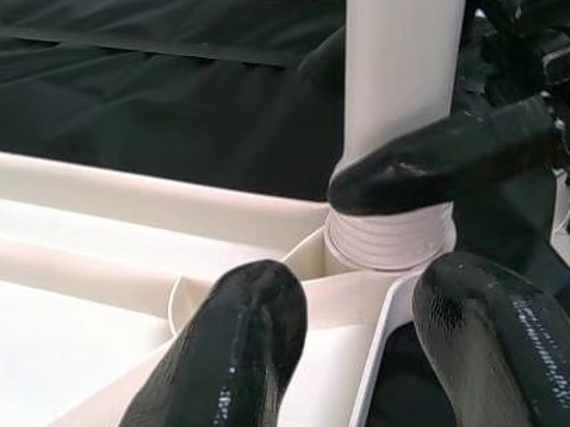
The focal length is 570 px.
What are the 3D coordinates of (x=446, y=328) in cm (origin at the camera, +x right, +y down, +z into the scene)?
(2.6, 1.8, 8.8)

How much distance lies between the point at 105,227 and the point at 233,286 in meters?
0.210

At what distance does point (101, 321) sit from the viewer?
24.6 cm

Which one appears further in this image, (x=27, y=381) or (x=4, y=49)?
(x=4, y=49)

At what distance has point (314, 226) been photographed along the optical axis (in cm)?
24.8

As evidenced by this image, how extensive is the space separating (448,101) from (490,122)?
20 millimetres

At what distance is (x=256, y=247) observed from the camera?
0.862 ft

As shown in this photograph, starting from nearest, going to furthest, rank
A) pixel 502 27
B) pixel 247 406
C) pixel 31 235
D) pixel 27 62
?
pixel 247 406
pixel 502 27
pixel 31 235
pixel 27 62

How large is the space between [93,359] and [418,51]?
6.74 inches

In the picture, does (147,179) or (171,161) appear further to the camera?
(171,161)

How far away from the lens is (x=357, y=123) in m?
0.186

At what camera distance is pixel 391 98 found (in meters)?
0.174

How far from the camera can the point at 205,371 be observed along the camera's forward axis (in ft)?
0.216

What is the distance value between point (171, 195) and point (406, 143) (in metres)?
0.131

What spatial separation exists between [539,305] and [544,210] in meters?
0.222

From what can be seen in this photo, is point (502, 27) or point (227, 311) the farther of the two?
point (502, 27)

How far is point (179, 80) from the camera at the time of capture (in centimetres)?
39.9

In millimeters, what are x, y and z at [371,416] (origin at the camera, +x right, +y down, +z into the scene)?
(30, 71, 193)

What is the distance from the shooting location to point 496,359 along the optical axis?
6.7 centimetres

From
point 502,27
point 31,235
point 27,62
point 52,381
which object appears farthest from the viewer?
point 27,62

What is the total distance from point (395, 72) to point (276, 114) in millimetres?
189

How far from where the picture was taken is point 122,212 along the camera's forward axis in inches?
10.99

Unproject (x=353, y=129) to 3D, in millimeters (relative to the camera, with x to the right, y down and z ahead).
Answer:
(23, -28, 190)
